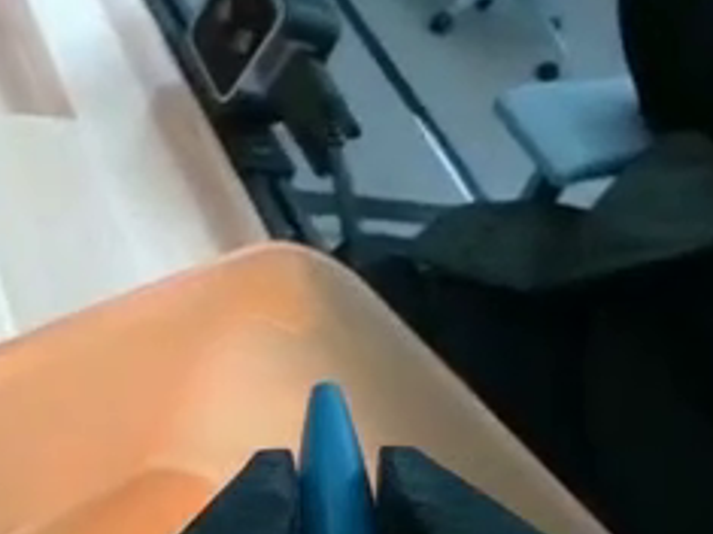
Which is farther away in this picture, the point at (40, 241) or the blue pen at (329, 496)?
It would be the point at (40, 241).
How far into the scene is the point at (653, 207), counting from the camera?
The point at (653, 207) sits about 73.5cm away.
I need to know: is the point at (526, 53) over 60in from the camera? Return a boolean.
True
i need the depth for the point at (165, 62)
Approximately 37.8cm.
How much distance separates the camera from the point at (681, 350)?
The point at (681, 350) sits about 71.9cm away.
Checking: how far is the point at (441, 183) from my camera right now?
It's 236.8cm away.
